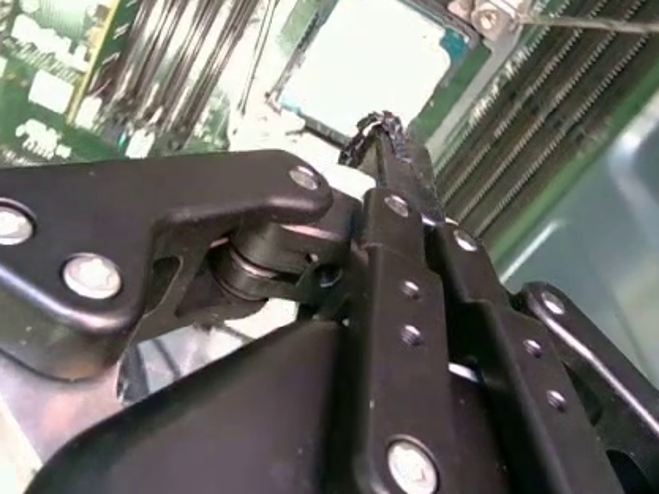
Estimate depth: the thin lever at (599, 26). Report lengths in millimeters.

202 millimeters

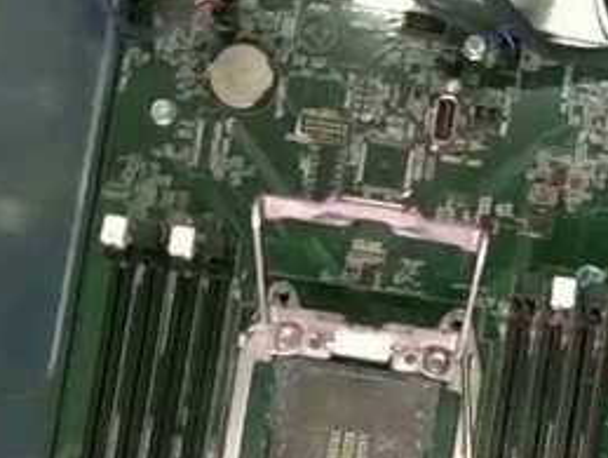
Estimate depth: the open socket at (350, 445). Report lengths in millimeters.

288 millimeters

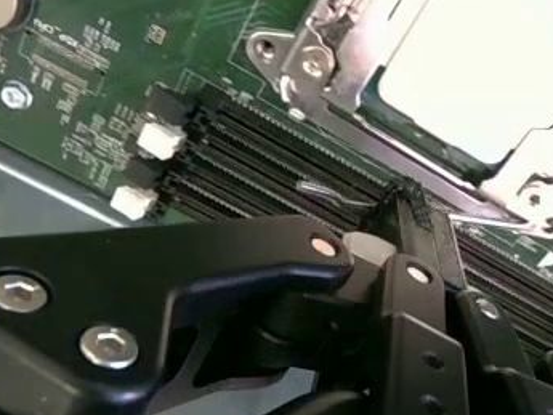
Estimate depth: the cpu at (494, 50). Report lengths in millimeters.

152 millimeters

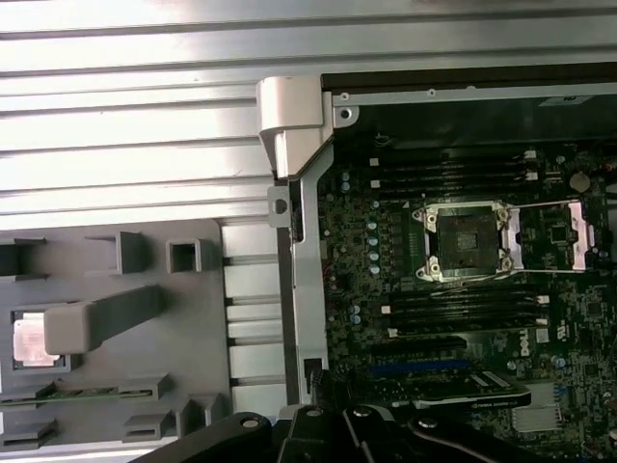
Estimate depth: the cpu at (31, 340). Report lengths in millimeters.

351 millimeters

